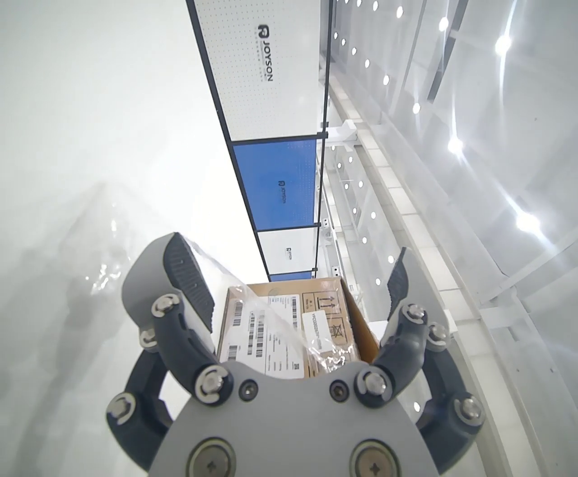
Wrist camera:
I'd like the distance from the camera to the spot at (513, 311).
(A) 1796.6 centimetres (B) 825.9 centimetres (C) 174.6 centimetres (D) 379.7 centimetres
D

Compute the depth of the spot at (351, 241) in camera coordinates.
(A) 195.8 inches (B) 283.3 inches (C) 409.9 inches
B

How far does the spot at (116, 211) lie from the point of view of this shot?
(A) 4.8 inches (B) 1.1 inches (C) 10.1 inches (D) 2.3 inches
A

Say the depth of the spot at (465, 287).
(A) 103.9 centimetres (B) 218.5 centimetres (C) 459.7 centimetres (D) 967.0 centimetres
C

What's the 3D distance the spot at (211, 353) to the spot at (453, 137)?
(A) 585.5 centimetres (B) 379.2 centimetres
A

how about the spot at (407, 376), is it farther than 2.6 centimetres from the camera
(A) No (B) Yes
B

